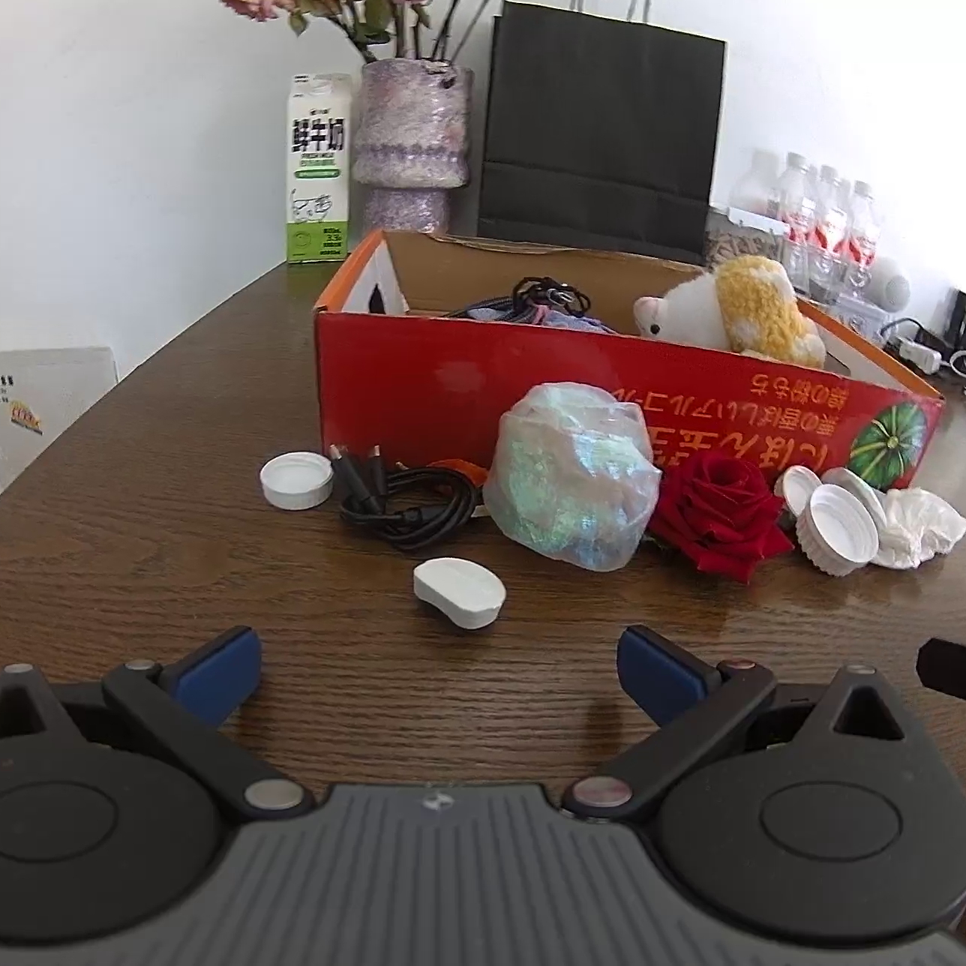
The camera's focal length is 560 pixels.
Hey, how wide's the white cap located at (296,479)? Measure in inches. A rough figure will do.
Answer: 1 in
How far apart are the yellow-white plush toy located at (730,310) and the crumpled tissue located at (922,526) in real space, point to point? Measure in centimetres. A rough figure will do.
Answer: 18 cm
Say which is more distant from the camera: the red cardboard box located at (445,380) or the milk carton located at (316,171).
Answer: the milk carton
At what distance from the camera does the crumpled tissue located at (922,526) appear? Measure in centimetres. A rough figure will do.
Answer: 20 cm
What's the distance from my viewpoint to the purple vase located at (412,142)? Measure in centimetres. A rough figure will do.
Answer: 50 cm
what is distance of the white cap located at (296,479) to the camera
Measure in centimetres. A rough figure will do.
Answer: 22 cm
